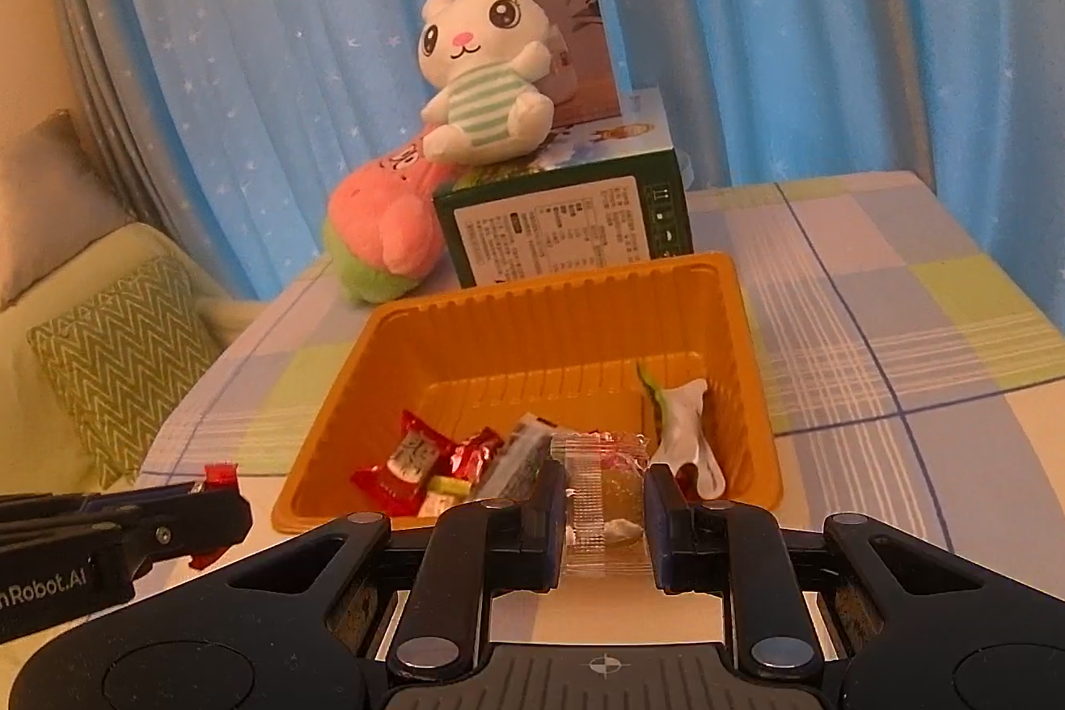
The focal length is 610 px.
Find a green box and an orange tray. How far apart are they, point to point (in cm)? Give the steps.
Green box: pixel (598, 195), depth ~ 47.2 cm
Orange tray: pixel (554, 348), depth ~ 44.5 cm
Offset across the image ~ 12.4 cm
Depth offset = 47.2 - 44.5 = 2.7 cm
Total distance = sqrt(offset across the image**2 + depth offset**2) = sqrt(12.4**2 + 2.7**2) = 12.7 cm
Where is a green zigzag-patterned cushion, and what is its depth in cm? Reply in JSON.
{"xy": [122, 359], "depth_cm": 94.4}
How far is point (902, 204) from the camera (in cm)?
57.9
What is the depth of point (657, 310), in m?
0.423
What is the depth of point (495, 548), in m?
0.087
